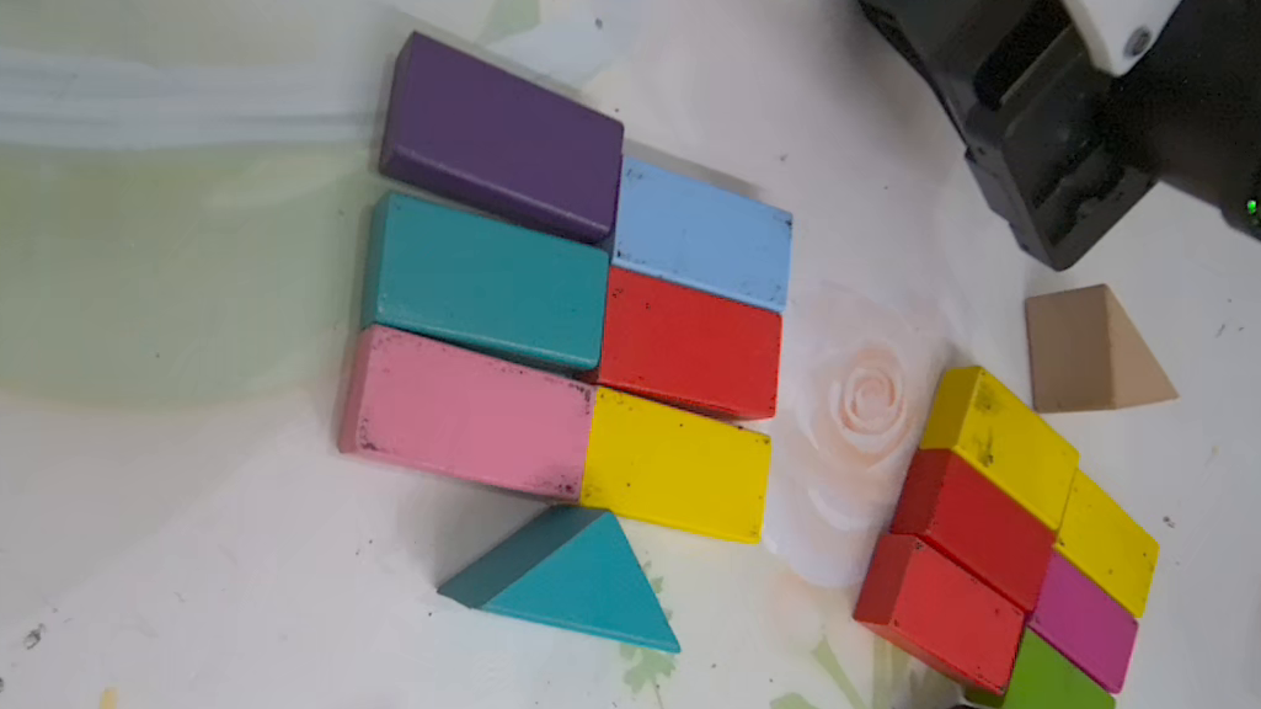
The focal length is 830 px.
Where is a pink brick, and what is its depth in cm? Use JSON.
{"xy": [449, 410], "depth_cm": 19.6}
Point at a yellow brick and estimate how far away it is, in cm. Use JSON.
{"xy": [671, 467], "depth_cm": 22.3}
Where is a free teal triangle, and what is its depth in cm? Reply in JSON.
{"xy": [565, 574], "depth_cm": 19.3}
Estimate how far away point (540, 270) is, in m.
0.206
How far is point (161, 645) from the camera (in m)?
0.182
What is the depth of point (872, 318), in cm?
27.9
